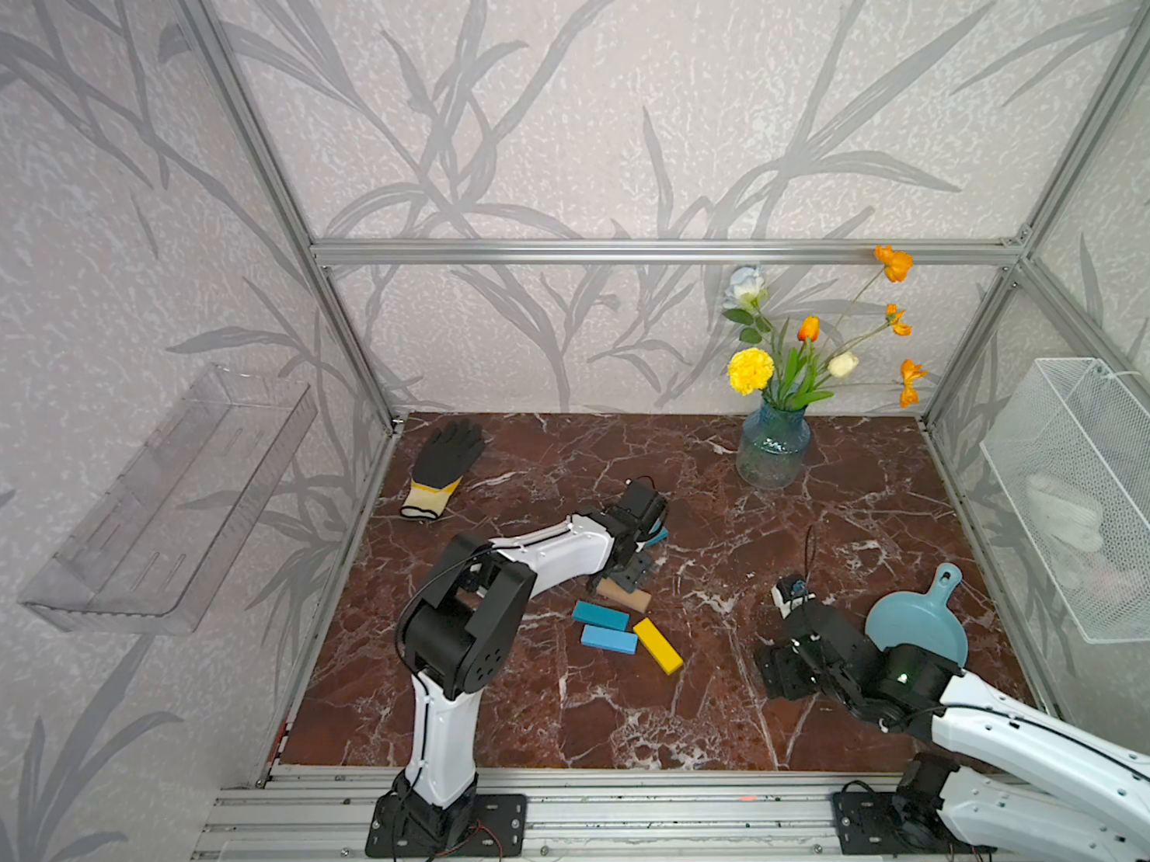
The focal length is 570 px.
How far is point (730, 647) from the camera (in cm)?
91.5
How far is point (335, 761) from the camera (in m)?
0.812
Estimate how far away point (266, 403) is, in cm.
89.7
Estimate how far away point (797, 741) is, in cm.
82.4
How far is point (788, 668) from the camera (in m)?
0.720
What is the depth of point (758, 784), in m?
0.811
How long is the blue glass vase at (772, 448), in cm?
18.7
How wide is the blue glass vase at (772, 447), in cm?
11.2
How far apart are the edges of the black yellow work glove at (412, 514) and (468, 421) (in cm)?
24.0
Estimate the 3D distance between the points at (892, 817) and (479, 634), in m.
0.603
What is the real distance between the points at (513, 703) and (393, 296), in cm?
73.9
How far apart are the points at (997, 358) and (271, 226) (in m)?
1.267
